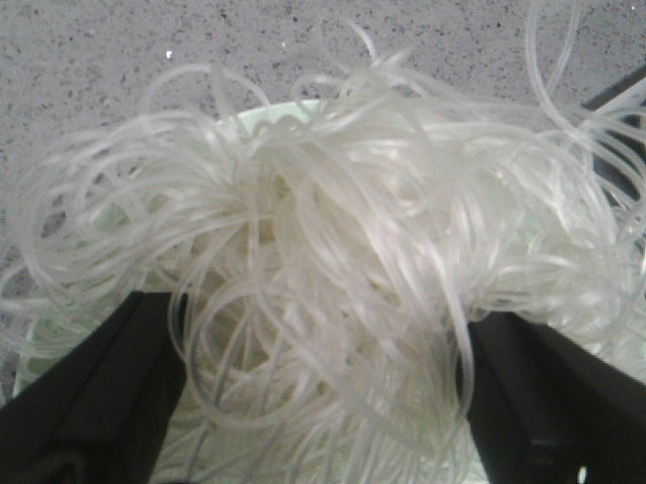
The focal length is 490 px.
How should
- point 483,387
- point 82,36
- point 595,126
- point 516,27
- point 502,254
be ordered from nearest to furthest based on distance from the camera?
1. point 483,387
2. point 502,254
3. point 82,36
4. point 595,126
5. point 516,27

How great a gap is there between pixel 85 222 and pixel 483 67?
0.574 ft

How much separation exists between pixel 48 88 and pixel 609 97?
0.233 m

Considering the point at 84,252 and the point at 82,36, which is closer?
the point at 84,252

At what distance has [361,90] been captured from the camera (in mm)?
131

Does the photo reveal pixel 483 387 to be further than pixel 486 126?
No

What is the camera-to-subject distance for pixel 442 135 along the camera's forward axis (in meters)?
0.125

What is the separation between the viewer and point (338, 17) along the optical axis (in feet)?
0.704

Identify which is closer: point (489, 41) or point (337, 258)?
point (337, 258)

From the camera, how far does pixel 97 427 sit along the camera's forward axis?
0.070 meters

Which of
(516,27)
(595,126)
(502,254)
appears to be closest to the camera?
(502,254)

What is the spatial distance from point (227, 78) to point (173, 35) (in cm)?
2.8

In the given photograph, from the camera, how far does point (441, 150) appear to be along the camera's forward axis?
0.395ft

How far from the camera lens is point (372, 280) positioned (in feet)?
0.326

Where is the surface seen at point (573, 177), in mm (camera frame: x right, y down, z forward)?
(65, -11, 130)

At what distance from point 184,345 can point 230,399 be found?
0.046 feet

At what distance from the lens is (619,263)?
0.128 m

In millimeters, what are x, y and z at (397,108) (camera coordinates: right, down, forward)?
(19, -28, 125)

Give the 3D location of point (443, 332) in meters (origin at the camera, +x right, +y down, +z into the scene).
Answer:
(0.024, 0.022, 0.099)

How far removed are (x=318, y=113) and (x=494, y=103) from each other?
0.369ft

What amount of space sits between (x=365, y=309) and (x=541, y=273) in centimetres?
4.7

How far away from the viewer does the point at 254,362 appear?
3.86 inches

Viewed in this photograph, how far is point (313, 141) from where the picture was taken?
11.5 cm
